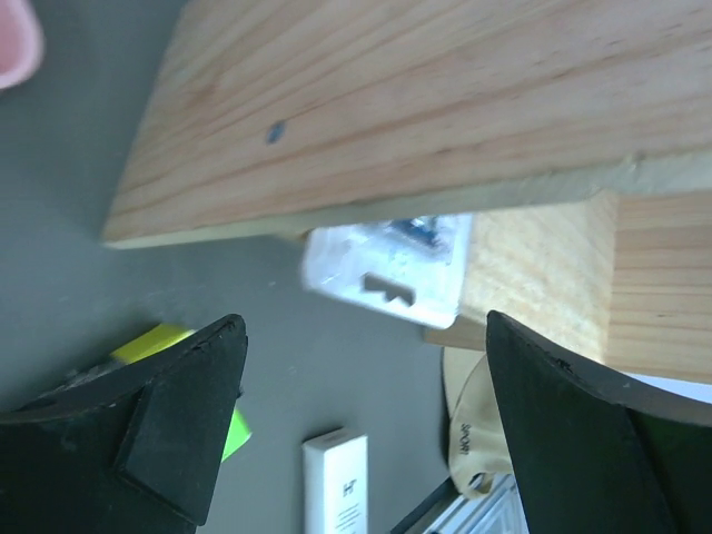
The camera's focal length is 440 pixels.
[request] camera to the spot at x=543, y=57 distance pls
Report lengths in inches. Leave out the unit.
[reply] 3.5
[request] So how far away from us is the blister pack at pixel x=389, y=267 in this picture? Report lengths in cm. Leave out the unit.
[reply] 19.5
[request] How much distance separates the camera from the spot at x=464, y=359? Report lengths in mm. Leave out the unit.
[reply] 605
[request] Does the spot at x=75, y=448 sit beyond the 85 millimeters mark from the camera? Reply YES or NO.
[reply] NO
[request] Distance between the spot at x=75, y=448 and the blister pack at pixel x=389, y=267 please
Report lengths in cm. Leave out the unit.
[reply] 14.5
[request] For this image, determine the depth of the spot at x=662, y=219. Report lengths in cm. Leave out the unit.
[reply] 41.1
